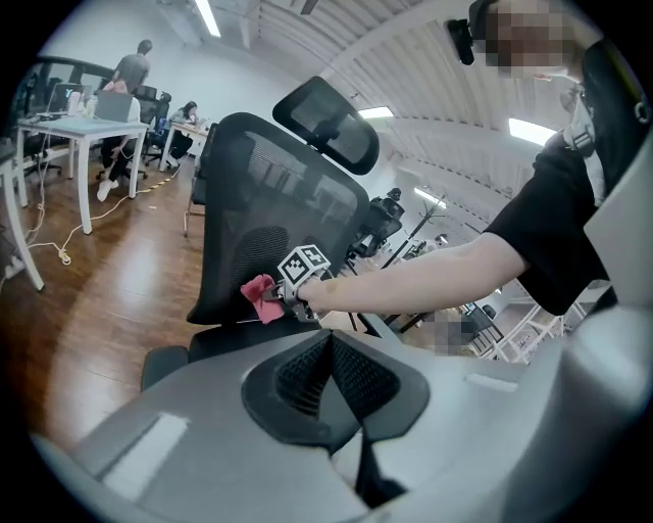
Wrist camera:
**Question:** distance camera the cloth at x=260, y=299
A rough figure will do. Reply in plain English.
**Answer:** The cloth at x=260, y=299 sits about 0.4 m away.

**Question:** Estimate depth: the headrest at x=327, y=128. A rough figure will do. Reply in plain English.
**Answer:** About 0.4 m.

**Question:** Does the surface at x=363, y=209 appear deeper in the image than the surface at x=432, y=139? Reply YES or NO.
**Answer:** NO

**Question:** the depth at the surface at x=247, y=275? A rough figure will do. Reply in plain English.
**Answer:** 0.4 m from the camera.

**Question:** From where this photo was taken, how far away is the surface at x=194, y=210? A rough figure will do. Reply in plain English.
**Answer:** Around 1.3 m.

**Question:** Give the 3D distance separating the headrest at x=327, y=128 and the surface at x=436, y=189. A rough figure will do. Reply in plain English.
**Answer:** It comes to 4.7 m.

